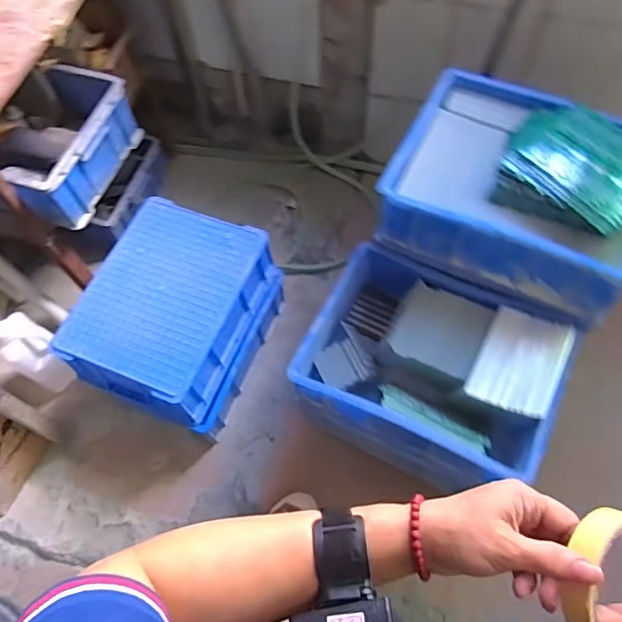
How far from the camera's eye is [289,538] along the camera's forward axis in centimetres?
35.2

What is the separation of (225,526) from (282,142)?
5.024 feet

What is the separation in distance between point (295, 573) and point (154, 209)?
1113 mm

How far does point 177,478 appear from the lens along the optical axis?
4.499ft

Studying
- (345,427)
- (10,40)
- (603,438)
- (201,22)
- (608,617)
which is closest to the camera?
(608,617)

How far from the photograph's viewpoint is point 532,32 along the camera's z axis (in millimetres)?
1164

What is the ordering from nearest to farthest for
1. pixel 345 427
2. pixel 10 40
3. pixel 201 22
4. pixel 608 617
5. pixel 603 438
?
pixel 608 617 → pixel 10 40 → pixel 345 427 → pixel 201 22 → pixel 603 438

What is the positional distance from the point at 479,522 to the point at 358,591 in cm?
9.2

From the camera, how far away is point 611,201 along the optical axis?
86.5 centimetres

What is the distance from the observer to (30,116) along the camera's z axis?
133.6 cm

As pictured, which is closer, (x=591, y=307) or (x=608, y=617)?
(x=608, y=617)

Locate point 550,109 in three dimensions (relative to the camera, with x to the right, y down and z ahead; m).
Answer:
(0.448, -0.376, 0.974)

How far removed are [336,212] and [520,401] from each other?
0.900m

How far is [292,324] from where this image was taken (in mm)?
1571

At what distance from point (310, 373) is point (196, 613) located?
2.503 feet

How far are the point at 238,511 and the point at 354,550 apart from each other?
1047 millimetres

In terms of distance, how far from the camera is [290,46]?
1440mm

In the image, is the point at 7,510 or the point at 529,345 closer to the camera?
the point at 529,345

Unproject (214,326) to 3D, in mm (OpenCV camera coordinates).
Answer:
(-215, 34, 1160)

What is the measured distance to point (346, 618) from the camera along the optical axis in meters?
0.332

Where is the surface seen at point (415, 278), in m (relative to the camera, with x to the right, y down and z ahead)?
(0.220, -0.069, 1.092)

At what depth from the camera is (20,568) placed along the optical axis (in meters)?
1.249
